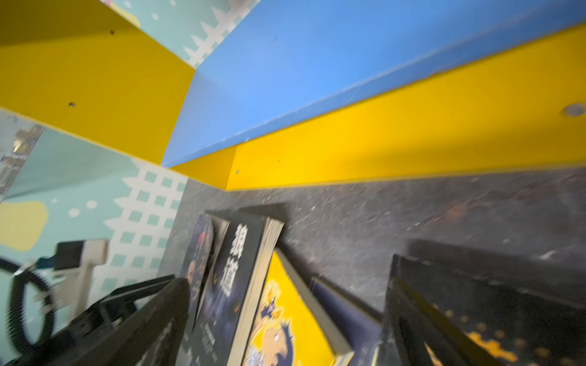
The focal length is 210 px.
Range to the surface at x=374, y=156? 23.4 cm
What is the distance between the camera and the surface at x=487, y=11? 7.9 cm
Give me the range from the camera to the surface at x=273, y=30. 21.3 cm
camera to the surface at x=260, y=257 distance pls 26.9 cm
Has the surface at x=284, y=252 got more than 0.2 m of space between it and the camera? Yes
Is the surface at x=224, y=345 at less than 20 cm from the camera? No
